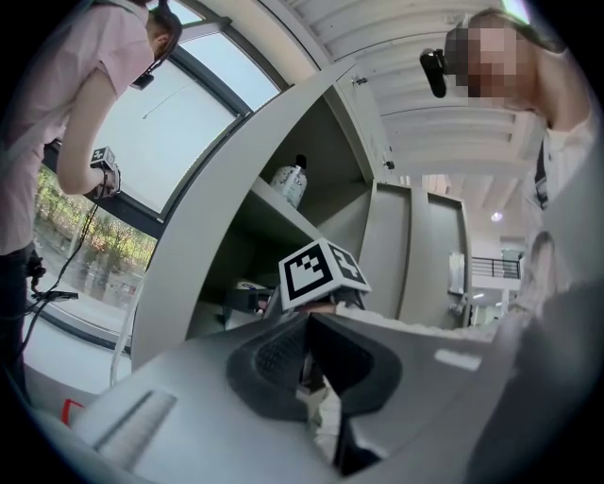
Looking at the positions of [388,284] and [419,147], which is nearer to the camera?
[388,284]

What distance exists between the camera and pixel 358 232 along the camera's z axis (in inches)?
12.19

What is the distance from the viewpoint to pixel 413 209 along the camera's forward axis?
0.268 meters

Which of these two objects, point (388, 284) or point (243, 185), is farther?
point (388, 284)

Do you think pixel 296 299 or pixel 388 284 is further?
pixel 388 284

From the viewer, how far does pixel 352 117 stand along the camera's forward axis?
221 mm

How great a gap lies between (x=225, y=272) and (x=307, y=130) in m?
0.472

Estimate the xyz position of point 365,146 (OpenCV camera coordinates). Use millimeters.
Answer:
(137, -213, 265)

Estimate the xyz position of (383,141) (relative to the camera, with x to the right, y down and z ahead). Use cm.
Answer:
(32.4, -41.0, 46.1)

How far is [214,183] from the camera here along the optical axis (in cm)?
7.3

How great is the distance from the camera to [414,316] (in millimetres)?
204

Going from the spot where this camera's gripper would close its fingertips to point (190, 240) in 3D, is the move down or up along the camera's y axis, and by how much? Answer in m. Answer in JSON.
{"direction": "up", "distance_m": 0.054}

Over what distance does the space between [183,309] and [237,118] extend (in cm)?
94.2

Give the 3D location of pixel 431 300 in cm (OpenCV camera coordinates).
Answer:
(24.3, 10.9, 20.5)

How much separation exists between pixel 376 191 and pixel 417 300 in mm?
261

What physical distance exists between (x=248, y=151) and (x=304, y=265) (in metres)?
0.117

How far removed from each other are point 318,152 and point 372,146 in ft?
0.515

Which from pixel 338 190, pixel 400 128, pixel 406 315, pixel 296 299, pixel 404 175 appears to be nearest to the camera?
pixel 296 299

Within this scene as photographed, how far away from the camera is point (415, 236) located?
0.819 feet

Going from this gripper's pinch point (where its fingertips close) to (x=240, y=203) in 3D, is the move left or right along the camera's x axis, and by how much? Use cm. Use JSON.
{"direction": "left", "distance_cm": 4.9}

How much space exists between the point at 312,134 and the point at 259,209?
0.207m

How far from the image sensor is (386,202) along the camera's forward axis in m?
0.304

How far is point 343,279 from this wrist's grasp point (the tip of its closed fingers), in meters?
0.039

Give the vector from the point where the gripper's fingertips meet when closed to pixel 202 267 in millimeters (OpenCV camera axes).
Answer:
(-66, -39, -38)

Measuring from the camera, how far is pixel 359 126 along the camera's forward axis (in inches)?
9.67

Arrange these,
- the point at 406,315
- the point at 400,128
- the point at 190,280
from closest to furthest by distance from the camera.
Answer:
1. the point at 190,280
2. the point at 406,315
3. the point at 400,128

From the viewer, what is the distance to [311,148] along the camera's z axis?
0.970 feet
